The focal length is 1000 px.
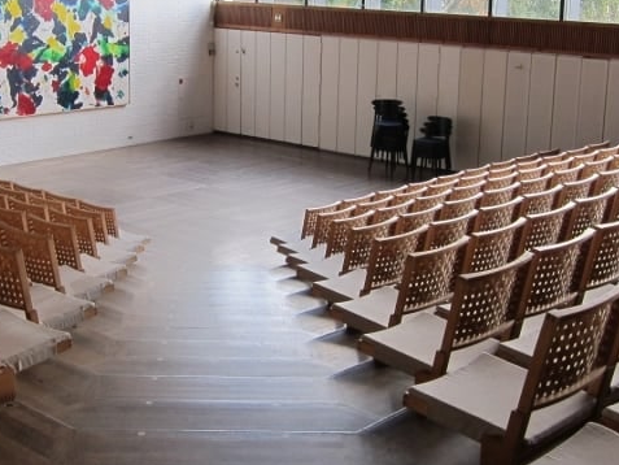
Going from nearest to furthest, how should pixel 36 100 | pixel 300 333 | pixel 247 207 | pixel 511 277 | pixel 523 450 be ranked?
1. pixel 523 450
2. pixel 511 277
3. pixel 300 333
4. pixel 247 207
5. pixel 36 100

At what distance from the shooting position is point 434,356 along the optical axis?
4.15 m

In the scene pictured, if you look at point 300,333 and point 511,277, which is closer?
point 511,277

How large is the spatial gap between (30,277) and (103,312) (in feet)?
2.25

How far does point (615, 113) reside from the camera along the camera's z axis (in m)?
11.6

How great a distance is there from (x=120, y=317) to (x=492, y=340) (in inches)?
101

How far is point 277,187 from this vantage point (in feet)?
38.5

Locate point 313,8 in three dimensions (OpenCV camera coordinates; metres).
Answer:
(0.05, -3.17, 14.02)

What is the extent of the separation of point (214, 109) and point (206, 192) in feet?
14.6

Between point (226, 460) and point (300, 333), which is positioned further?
point (300, 333)

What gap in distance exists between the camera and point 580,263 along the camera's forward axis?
16.6 feet

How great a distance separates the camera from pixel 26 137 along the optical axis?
42.1ft

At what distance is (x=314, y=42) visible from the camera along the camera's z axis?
14.1m

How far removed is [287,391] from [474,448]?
1043mm

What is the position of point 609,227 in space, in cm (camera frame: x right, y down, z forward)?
(136, -3, 470)

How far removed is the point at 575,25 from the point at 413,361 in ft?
28.0

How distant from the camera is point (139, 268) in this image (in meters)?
7.79

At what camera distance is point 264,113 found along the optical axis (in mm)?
14869

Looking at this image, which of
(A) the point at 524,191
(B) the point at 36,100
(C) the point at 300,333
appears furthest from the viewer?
(B) the point at 36,100

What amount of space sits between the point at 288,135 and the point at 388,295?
368 inches

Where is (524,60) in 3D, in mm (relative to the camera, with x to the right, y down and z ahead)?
(2558, -2065, 12125)

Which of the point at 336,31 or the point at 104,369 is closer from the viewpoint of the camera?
the point at 104,369

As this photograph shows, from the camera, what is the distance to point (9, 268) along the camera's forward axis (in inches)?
186
